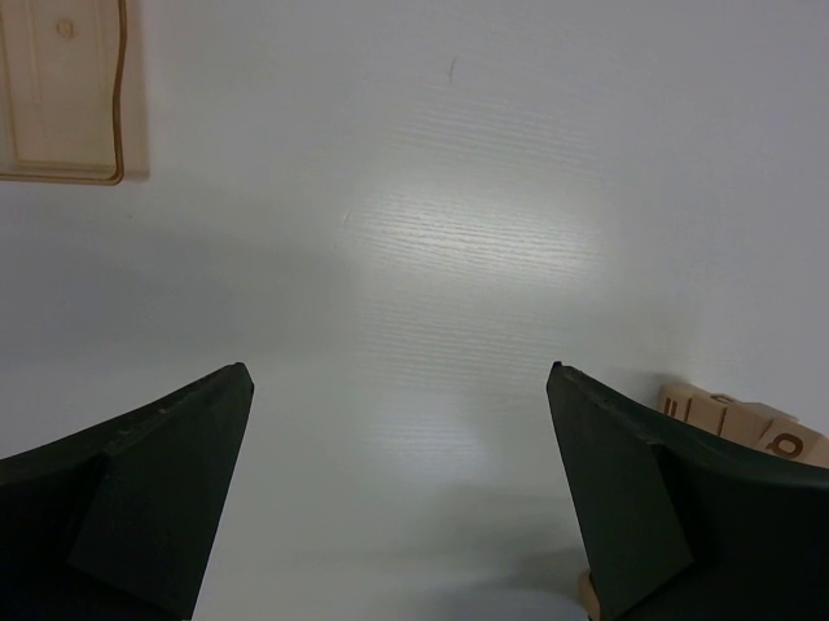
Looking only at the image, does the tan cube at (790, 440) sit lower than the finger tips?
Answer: yes
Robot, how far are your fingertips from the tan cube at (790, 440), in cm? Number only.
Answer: 29.2
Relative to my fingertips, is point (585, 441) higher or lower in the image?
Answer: lower
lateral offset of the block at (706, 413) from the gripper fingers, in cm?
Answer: right: 21.7
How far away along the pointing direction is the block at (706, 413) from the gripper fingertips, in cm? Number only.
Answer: 9.6
